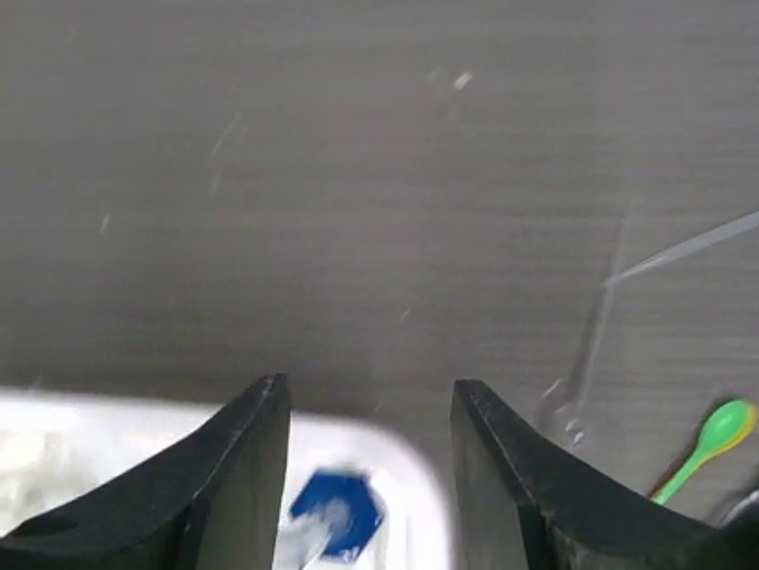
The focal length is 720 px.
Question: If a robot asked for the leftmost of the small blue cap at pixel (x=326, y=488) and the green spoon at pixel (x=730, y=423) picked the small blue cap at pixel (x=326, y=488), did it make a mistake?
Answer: no

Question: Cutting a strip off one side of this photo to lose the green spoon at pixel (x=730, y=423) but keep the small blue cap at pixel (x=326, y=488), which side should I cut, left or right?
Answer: right

